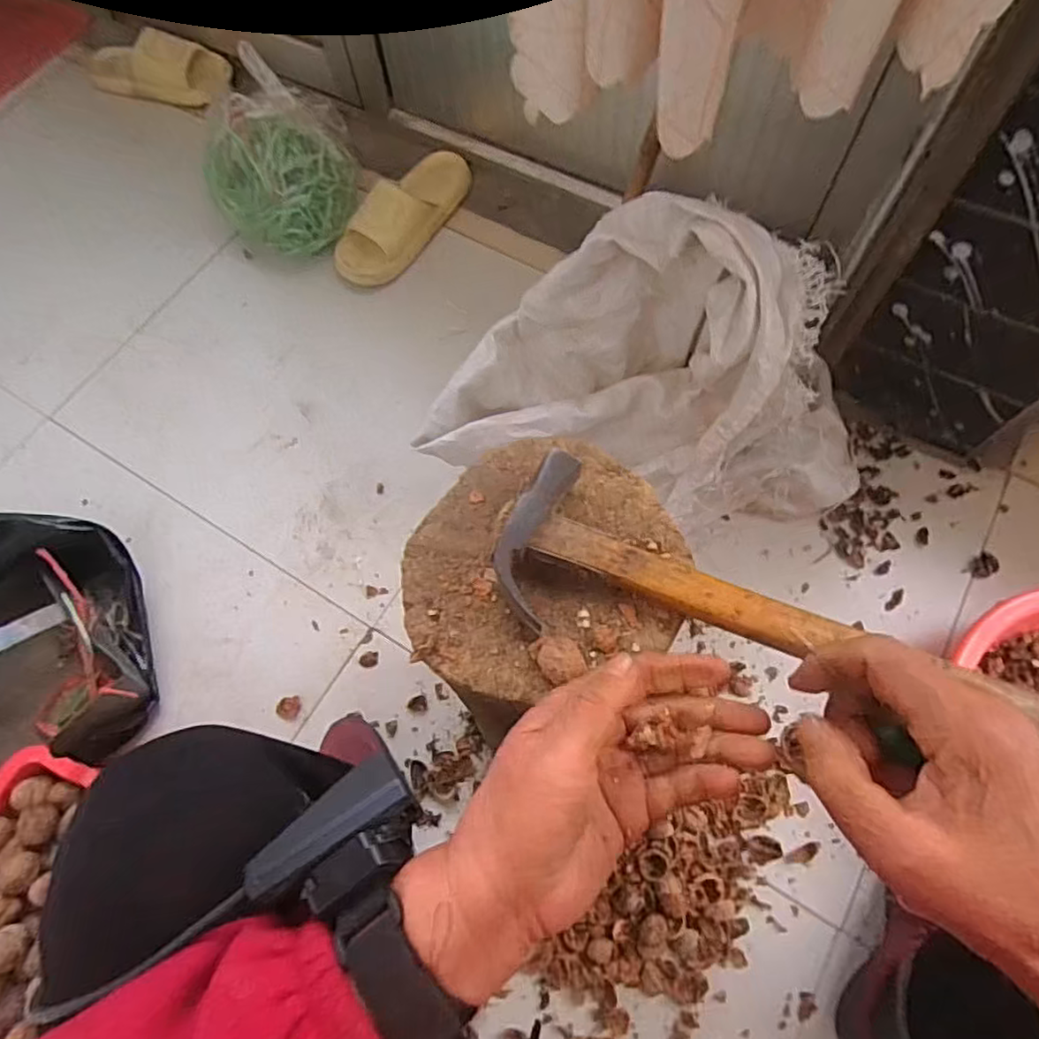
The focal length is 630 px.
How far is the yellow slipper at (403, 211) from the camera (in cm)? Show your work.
Opposite edges: (454, 151), (346, 282)
Actual size parallel to the image plane ~ 27.5 cm
Apparent size = sqrt((454 - 346)**2 + (282 - 151)**2) = 170 px
Depth = focal length * actual size / apparent size = 630 * 27.5 / 170 = 101.9 cm
